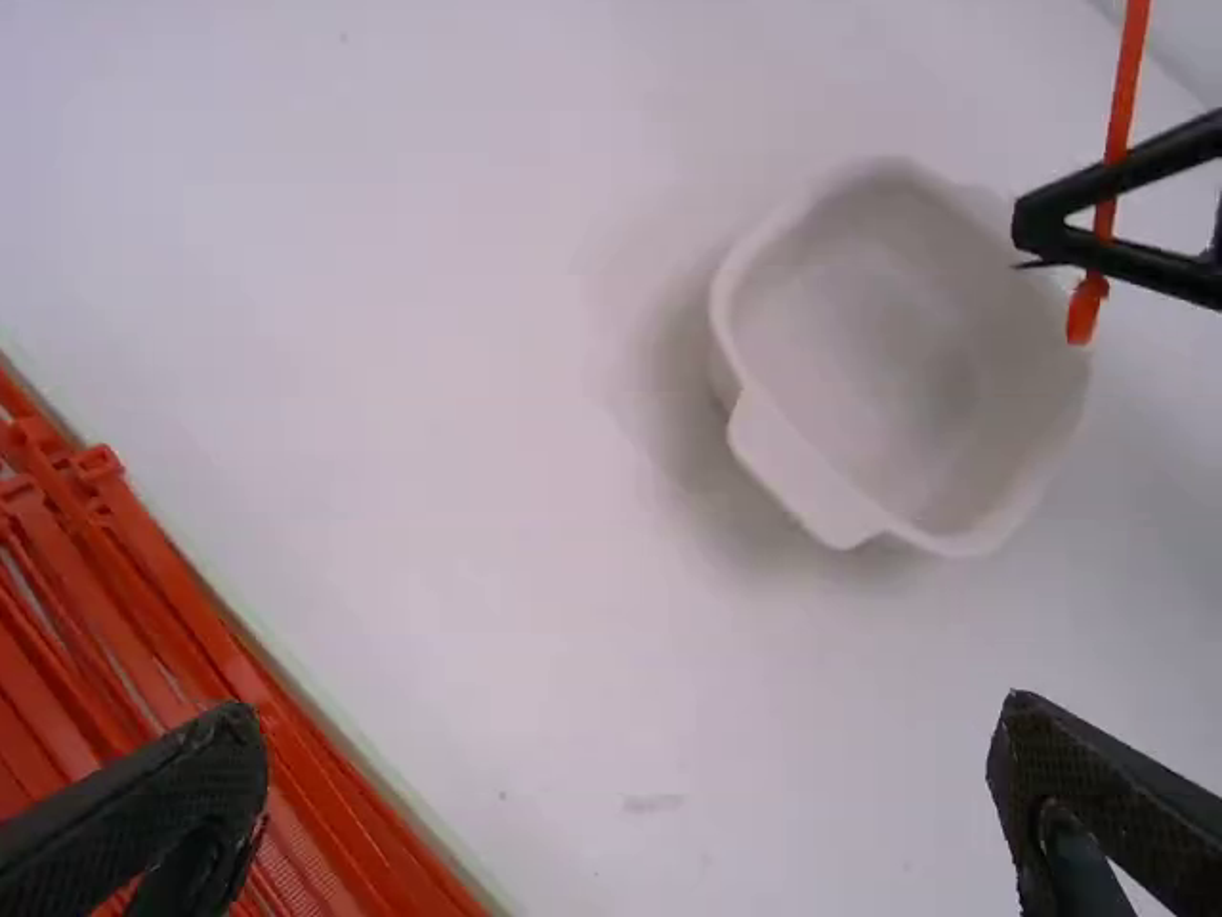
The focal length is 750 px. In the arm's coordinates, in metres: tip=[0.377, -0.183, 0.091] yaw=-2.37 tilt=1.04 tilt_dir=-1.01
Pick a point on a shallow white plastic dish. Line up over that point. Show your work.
Shallow white plastic dish: at (898, 373)
Where the gripper would land: (474, 827)
Error right in the image ≈ 0.173 m
Error up in the image ≈ 0.191 m
Image right, in the arm's axes = (cos(yaw), sin(yaw)) = (cos(-2.37), sin(-2.37)) = (-0.717, -0.697)
Image up, in the arm's axes = (-sin(yaw), cos(yaw)) = (0.697, -0.717)
Move = error right · image right + error up · image up = 0.173 · (-0.717, -0.697) + 0.191 · (0.697, -0.717) = (0.009, -0.258) m
Target = tip + move = (0.377, -0.183) + (0.009, -0.258) = (0.386, -0.441) m
Distance to move = √(0.009² + (-0.258)²) = 0.258 m
Lined up already (within 0.02 m)? 0.258 ≥ 0.02, so no
